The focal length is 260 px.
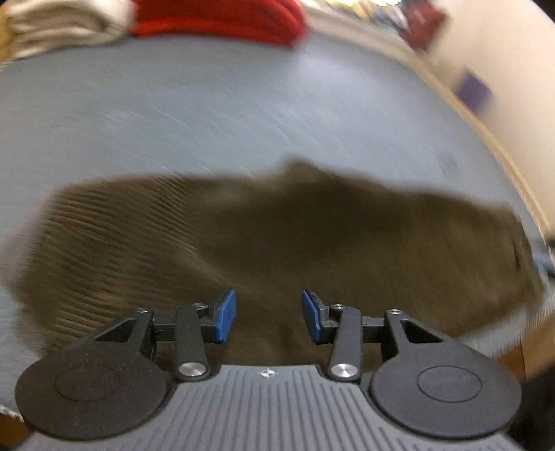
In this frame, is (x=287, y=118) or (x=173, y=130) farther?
(x=287, y=118)

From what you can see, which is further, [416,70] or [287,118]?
[416,70]

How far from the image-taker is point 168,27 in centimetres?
57.2

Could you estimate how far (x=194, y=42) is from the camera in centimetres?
62.0

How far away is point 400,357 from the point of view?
0.204 feet

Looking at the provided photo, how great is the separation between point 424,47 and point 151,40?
1.45m

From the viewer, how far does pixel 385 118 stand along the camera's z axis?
0.56m

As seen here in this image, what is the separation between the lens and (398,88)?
747mm

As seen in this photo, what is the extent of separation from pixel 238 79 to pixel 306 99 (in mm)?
159

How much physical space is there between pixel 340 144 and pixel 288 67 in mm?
346

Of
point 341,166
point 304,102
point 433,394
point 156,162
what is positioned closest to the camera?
point 433,394

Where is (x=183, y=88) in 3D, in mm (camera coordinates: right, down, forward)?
(-175, -283, 438)

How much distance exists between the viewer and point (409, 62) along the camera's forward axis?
1.15 meters

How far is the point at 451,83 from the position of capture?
106.7 centimetres

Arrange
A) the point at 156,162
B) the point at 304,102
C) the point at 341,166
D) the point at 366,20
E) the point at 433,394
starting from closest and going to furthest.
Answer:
the point at 433,394 < the point at 156,162 < the point at 341,166 < the point at 304,102 < the point at 366,20

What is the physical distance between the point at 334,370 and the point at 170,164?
32.6 cm

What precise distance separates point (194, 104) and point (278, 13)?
49.2 centimetres

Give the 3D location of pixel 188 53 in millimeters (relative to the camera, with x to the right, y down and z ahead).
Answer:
(-224, -485, 557)

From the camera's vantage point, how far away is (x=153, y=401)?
0.150ft

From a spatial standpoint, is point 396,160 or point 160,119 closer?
point 160,119

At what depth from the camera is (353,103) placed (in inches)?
21.91

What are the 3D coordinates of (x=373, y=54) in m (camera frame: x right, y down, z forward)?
(0.527, -0.895, 1.005)

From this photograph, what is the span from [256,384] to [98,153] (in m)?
0.38
